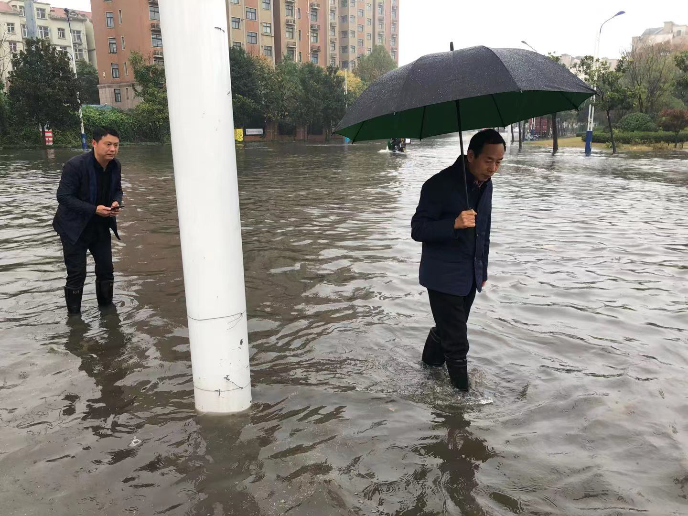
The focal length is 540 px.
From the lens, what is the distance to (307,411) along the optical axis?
359 centimetres

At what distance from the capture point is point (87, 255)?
7.86 metres

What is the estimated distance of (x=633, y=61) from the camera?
116 feet

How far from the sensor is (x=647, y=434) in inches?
131

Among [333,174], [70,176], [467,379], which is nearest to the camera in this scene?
[467,379]

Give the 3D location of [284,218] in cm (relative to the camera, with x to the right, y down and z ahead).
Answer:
(-122, -81, 1086)

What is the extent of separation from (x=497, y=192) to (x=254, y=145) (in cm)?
3599

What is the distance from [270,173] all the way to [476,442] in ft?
60.1

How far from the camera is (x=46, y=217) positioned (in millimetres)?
10633

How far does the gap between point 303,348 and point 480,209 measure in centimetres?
199

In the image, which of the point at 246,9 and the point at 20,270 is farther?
the point at 246,9

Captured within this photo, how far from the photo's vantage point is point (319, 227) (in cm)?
980

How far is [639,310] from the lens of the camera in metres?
5.48

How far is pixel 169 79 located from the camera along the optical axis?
281 cm

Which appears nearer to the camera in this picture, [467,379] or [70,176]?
[467,379]

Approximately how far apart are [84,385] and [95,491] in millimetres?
1376

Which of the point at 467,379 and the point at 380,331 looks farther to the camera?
the point at 380,331

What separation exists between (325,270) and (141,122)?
1813 inches

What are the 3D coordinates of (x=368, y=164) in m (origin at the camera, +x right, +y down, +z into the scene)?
(1.14, -4.41, 25.31)

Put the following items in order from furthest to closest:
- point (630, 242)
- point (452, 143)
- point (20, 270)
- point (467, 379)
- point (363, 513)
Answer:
point (452, 143), point (630, 242), point (20, 270), point (467, 379), point (363, 513)

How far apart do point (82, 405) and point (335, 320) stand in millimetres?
2391

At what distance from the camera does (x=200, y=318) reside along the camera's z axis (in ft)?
10.2

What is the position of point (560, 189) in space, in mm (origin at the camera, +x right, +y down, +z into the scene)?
(6184, -1947, 15320)
